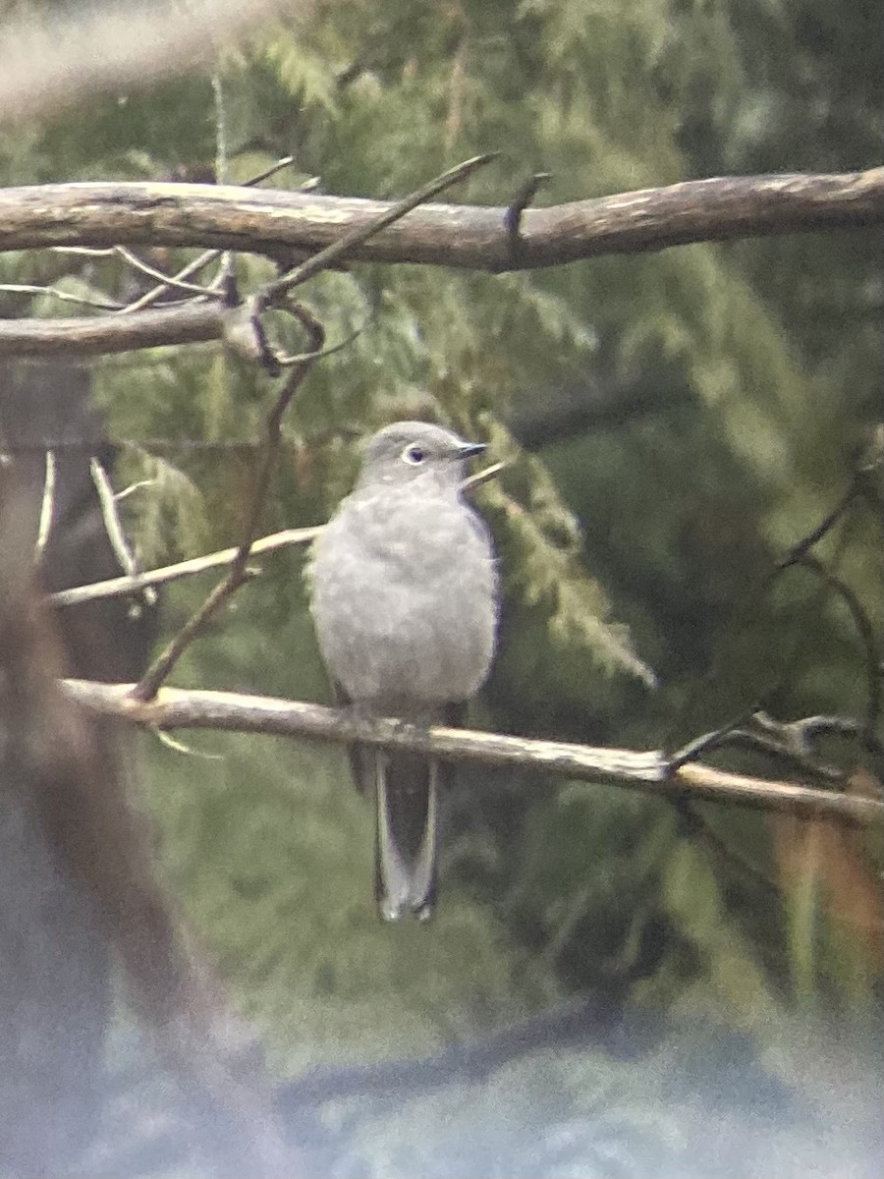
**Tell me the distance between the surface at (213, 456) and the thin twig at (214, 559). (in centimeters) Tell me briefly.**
That's roughly 4.1 centimetres.

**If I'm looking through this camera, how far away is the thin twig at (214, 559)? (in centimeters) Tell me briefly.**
73.7 centimetres from the camera.

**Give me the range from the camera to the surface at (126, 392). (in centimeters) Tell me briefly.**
Looks like 73.6 centimetres.

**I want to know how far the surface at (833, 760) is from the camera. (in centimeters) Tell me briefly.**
Estimated at 74.5 centimetres.

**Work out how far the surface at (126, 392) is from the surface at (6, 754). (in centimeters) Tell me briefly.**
Estimated: 14.9 centimetres.

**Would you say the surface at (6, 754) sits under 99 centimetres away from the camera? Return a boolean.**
True

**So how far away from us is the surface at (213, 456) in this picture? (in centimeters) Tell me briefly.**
The camera is 74.0 centimetres from the surface at (213, 456).

